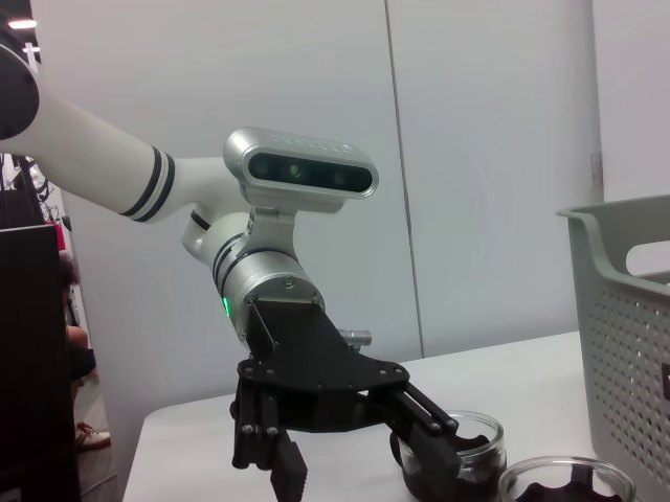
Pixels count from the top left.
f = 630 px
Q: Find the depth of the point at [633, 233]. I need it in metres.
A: The depth is 0.517 metres.
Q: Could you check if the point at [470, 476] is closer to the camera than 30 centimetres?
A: no
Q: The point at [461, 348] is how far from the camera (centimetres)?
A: Roughly 85.1 centimetres from the viewpoint.
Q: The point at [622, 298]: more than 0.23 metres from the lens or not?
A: yes
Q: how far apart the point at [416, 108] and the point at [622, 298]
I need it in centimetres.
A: Roughly 45.7 centimetres in a straight line.
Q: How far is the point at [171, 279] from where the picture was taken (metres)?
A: Depth: 0.779 metres.
